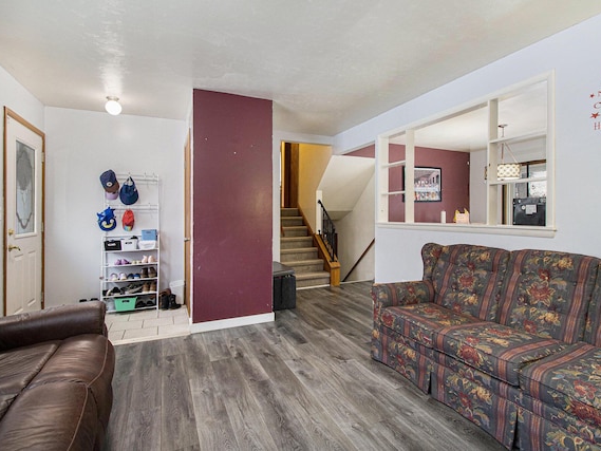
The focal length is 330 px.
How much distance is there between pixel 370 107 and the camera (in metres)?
4.06

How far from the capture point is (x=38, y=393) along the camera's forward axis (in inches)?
54.3

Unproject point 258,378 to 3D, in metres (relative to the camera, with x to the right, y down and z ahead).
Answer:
(-0.32, 1.17, 2.53)

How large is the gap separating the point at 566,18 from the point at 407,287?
222cm

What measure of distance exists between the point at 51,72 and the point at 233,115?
1.70 metres

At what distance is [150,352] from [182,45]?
2.65 m

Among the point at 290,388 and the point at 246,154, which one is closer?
the point at 290,388

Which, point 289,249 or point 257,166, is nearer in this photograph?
point 257,166

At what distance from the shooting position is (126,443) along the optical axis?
1820 millimetres

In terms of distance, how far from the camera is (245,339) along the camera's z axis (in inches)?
132

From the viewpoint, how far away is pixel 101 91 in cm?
362

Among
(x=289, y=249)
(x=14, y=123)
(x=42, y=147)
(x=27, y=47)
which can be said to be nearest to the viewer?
(x=27, y=47)

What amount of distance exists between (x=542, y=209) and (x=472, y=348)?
152 centimetres

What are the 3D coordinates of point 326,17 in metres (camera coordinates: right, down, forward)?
(0.18, -1.39, 2.20)

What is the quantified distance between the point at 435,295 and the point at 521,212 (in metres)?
1.10

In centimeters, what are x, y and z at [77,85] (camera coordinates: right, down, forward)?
(-228, -144, 346)

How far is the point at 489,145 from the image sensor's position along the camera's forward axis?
286 centimetres

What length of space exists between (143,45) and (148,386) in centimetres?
258

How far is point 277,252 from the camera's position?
5.35m

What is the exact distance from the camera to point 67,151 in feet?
14.1

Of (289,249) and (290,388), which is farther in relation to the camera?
(289,249)

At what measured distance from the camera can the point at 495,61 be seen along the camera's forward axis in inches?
110

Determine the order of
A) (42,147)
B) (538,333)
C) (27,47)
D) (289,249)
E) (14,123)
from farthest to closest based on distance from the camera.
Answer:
1. (289,249)
2. (42,147)
3. (14,123)
4. (27,47)
5. (538,333)
